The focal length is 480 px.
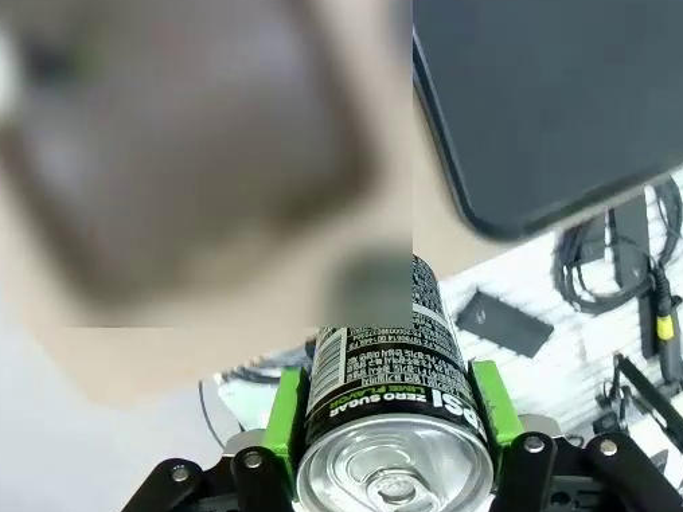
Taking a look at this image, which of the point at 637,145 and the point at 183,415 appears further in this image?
the point at 183,415

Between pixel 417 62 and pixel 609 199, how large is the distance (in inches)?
9.30

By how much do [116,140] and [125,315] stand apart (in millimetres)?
162

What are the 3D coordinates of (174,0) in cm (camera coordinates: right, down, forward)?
(-12.5, -18.7, 30.9)

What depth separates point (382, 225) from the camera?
41.0 centimetres

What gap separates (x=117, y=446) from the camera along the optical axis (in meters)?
1.316

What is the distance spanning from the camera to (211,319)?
430 millimetres

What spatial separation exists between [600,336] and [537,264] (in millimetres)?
214

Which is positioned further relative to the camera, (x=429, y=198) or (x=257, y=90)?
(x=429, y=198)

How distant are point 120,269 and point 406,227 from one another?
254 mm

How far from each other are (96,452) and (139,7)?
142.2 centimetres

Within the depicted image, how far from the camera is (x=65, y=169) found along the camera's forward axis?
35.3cm

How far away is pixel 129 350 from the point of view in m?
0.437

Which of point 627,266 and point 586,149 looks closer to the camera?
point 586,149

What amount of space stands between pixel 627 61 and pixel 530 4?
4.50 inches

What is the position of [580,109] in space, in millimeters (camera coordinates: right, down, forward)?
(211, -132, 383)

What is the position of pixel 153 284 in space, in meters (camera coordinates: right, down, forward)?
(-0.166, 0.024, 0.406)

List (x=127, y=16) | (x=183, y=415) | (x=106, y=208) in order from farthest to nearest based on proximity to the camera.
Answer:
1. (x=183, y=415)
2. (x=106, y=208)
3. (x=127, y=16)

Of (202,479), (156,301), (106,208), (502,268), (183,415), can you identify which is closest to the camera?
(202,479)

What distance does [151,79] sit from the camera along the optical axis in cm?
33.3

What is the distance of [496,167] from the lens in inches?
15.67

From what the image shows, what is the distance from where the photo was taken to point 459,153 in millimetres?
389

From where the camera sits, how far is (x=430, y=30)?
341 millimetres
